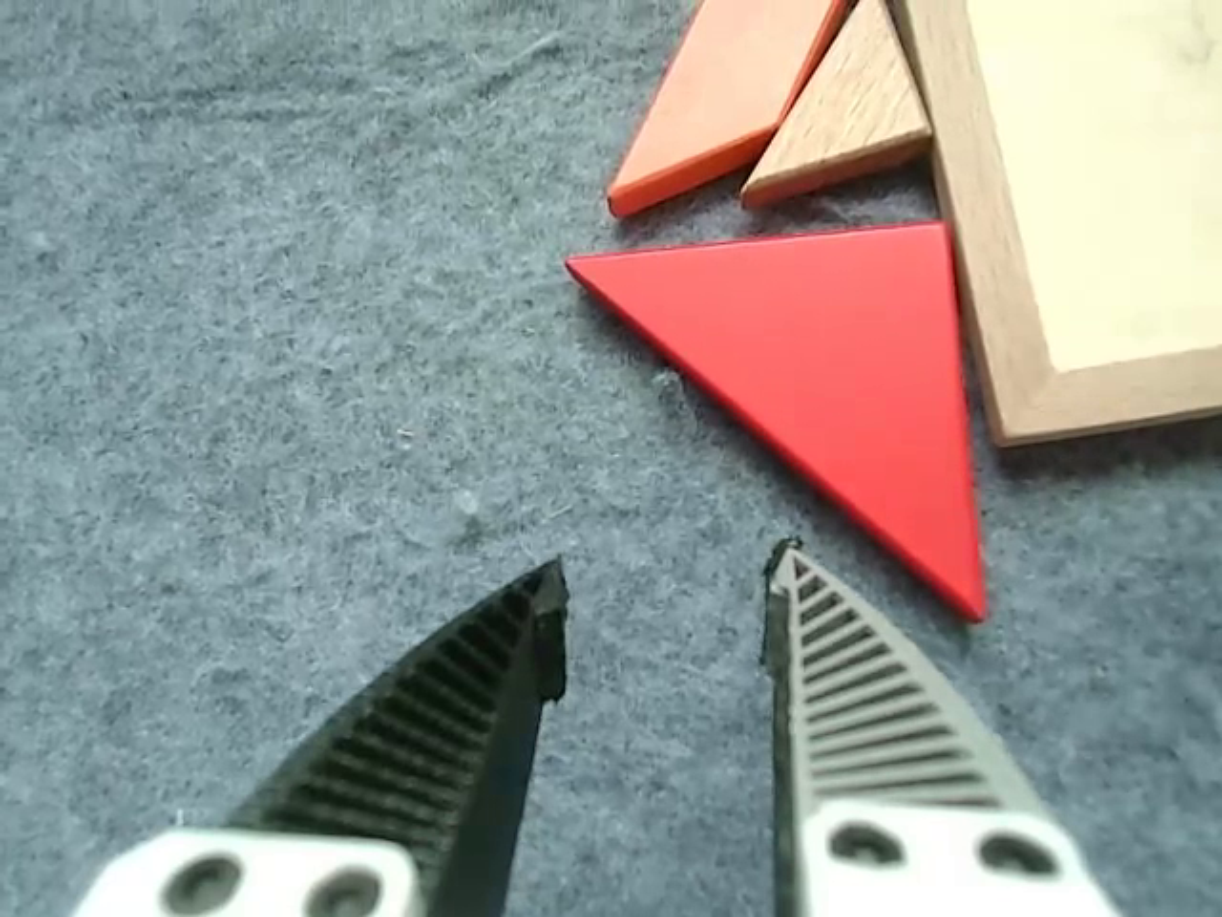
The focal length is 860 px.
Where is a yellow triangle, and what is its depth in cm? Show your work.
Position in the image: (860, 123)
Endpoints: (801, 94), (906, 159)
Size in the image = √((906 - 801)² + (159 - 94)²) = 123 px
Actual size ≈ 2.2 cm
Distance from the camera = focal length × actual size / size in the image = 860 × 2.2 / 123 = 15.4 cm
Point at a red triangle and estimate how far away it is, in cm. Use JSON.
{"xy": [825, 335], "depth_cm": 14.7}
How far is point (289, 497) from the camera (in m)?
0.174
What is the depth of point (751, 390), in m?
0.148
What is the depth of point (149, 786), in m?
0.169
